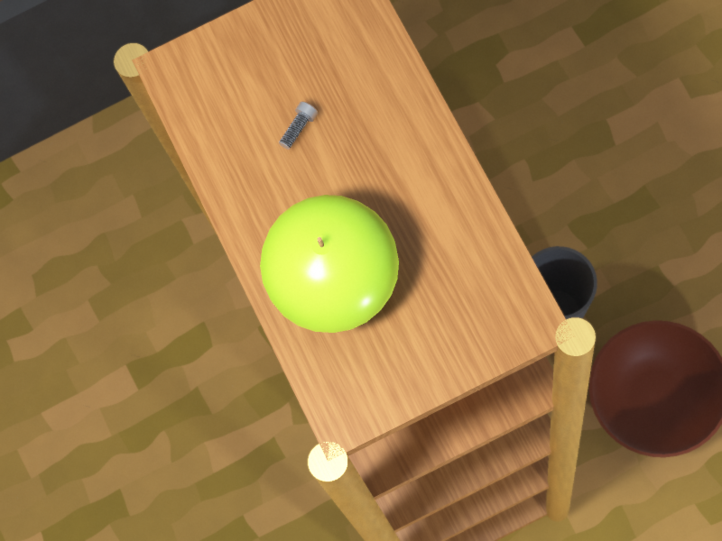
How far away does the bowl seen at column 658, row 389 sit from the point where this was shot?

1.55 meters.

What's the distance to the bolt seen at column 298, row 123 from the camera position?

0.94 meters.

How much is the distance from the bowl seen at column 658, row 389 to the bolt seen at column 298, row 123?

0.72 meters.

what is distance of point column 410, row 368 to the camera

0.90 meters.

